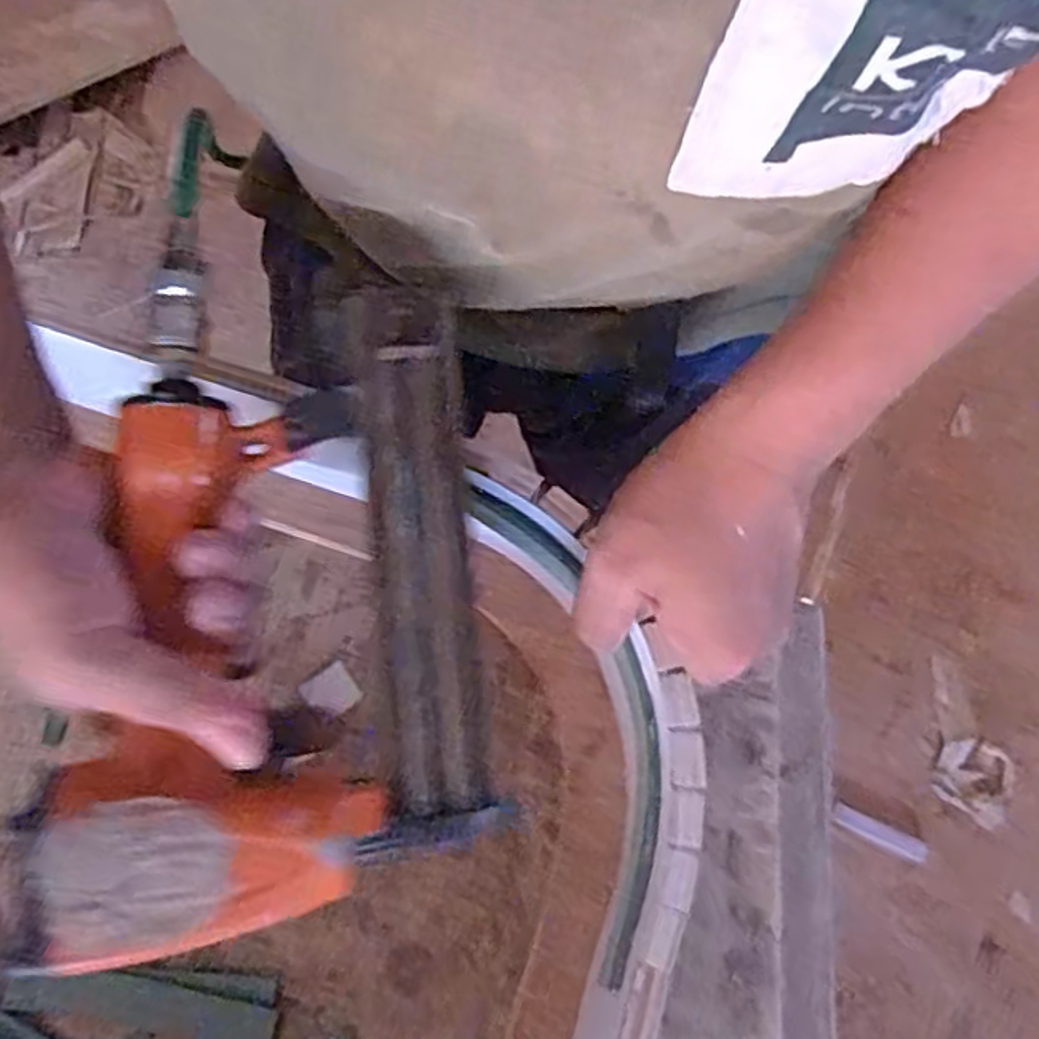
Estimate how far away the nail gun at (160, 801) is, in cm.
32.5
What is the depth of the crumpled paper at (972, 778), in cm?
124.7
